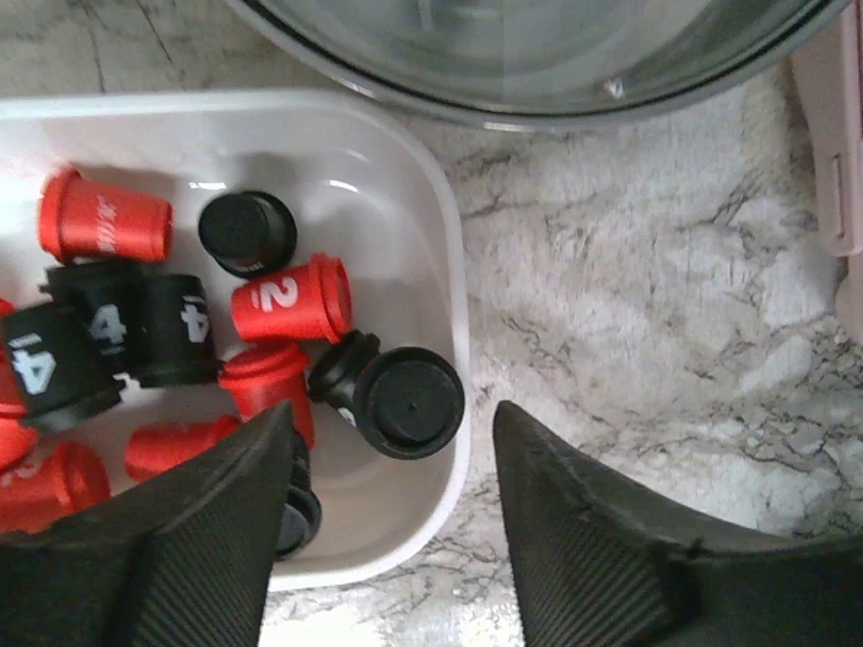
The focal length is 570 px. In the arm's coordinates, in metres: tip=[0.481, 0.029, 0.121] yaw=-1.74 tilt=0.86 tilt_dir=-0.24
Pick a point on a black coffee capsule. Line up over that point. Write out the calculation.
Black coffee capsule: pixel (65, 383)
Spot straight below the gripper: (376, 407)
Offset right in the picture ≈ -0.105 m
Offset up in the picture ≈ 0.006 m
Picture right, in the arm's axes = (cos(yaw), sin(yaw)) = (cos(-1.74), sin(-1.74)) = (-0.168, -0.986)
Picture up, in the arm's axes = (-sin(yaw), cos(yaw)) = (0.986, -0.168)
Move = offset right × picture right + offset up × picture up = -0.105 × (-0.168, -0.986) + 0.006 × (0.986, -0.168) = (0.024, 0.103) m
Goal = tip + move = (0.481, 0.029) + (0.024, 0.103) = (0.505, 0.132) m
Length of the move = √(0.024² + 0.103²) = 0.106 m
Lined up to begin with (within 0.02 m)? 0.106 ≥ 0.02, so no
